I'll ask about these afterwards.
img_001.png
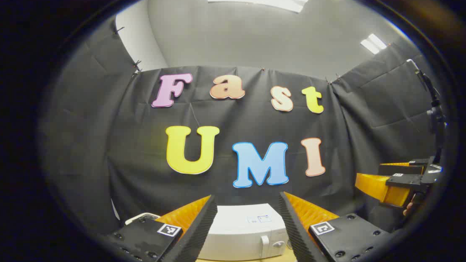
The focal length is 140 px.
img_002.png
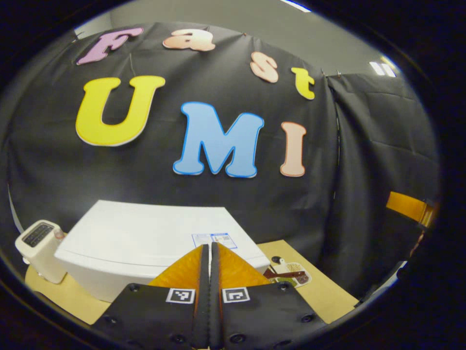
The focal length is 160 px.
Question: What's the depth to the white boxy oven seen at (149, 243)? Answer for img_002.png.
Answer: 9.6 inches

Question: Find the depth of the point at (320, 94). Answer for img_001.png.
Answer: 39.0 inches

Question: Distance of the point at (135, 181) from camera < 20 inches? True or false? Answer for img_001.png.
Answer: False

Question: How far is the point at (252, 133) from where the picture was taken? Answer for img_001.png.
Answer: 33.5 inches

